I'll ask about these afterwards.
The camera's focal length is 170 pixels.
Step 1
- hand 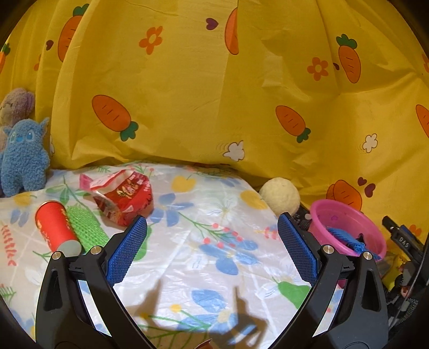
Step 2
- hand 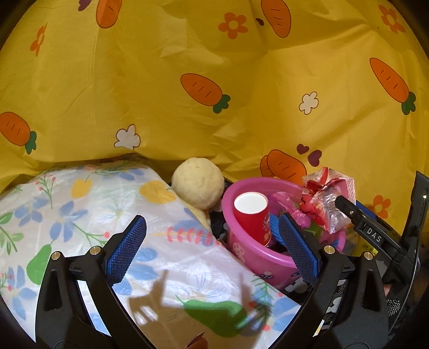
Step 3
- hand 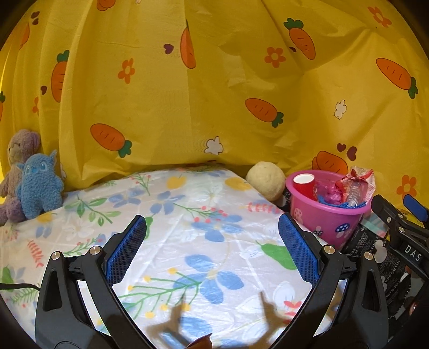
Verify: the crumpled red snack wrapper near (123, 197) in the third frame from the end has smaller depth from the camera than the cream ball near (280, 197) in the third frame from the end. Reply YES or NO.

YES

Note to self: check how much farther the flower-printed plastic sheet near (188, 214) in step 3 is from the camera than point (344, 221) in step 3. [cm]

Depth difference is 12.4 cm.

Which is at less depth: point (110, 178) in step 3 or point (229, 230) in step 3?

It's point (229, 230) in step 3.

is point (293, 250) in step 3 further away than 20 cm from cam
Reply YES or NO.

NO

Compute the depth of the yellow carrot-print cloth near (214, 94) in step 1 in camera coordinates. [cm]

Approximately 32.8 cm.

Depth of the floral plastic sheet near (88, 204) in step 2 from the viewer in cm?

It's about 25.3 cm away.

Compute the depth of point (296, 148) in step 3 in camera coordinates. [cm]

I'd say 62.1 cm.

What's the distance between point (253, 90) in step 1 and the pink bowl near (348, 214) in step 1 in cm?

About 45.6 cm.

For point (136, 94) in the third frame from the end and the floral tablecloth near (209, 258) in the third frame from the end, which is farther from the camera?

Point (136, 94) in the third frame from the end is the more distant one.

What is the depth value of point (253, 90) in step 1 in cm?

Depth: 41.7 cm.

